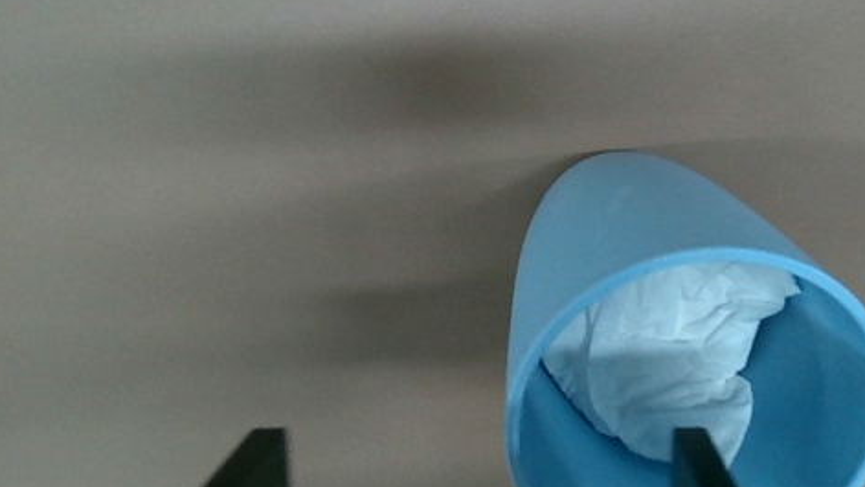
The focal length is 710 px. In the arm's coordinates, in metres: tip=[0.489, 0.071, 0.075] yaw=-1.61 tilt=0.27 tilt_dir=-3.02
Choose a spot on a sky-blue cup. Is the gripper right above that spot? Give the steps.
Sky-blue cup: pixel (623, 215)
Where the gripper would land: (483, 278)
Error right in the image ≈ 0.034 m
Error up in the image ≈ 0.052 m
Image right, in the arm's axes = (cos(yaw), sin(yaw)) = (cos(-1.61), sin(-1.61)) = (-0.039, -0.999)
Image up, in the arm's axes = (-sin(yaw), cos(yaw)) = (0.999, -0.039)
Move = error right * image right + error up * image up = 0.034 * (-0.039, -0.999) + 0.052 * (0.999, -0.039) = (0.051, -0.036) m
New position = tip + move = (0.489, 0.071) + (0.051, -0.036) = (0.540, 0.035) m
Length of the move = sqrt(0.051^2 + (-0.036)^2) = 0.062 m
Lined up (within 0.02 m)? 0.062 >= 0.02, so no
